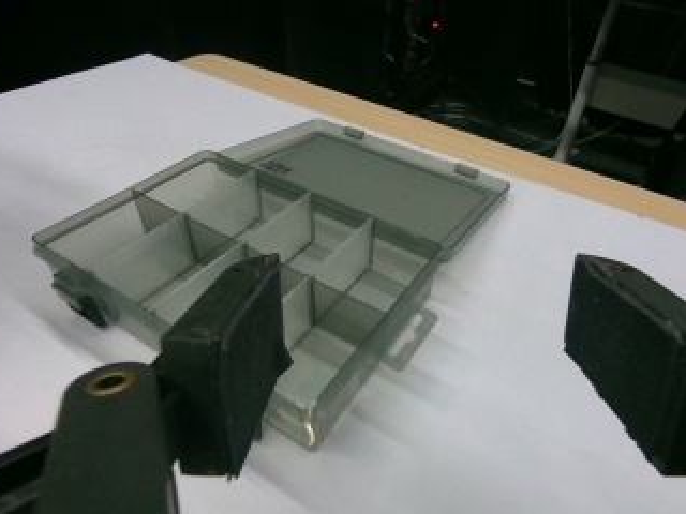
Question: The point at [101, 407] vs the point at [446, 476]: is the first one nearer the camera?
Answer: Yes.

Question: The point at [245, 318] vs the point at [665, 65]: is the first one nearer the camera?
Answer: Yes.

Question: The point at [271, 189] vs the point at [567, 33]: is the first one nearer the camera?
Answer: Yes.

